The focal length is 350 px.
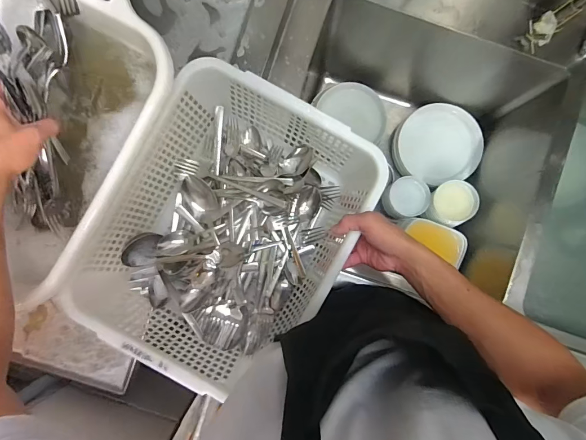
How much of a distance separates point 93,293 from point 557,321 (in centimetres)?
112.8

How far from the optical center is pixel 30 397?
0.549 m

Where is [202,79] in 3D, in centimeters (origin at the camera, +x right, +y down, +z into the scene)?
(-13.5, -20.9, 51.6)

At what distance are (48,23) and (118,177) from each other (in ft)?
0.710

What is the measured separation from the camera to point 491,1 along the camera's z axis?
683mm

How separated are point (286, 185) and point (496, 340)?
1.178ft

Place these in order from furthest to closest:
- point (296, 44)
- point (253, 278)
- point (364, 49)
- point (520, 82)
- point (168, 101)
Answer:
1. point (364, 49)
2. point (520, 82)
3. point (296, 44)
4. point (253, 278)
5. point (168, 101)

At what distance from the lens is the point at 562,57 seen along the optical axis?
706 millimetres

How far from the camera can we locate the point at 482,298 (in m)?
0.428

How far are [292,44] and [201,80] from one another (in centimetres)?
25.8

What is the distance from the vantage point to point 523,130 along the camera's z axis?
2.606 feet

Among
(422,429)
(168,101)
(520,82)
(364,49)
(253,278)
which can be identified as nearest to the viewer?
(422,429)

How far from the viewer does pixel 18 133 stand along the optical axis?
1.358 ft

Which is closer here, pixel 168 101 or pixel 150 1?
pixel 168 101

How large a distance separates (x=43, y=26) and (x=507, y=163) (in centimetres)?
90.0

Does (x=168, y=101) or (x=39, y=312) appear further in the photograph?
(x=39, y=312)

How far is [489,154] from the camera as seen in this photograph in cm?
89.5

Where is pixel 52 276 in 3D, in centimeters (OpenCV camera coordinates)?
(-30.8, 7.1, 44.4)

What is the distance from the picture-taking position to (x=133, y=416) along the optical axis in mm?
614

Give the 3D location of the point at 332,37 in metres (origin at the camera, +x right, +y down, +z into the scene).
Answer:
(0.092, -0.424, 0.808)

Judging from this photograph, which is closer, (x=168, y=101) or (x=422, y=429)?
(x=422, y=429)

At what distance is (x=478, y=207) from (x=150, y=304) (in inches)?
29.73

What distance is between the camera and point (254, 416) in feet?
0.910
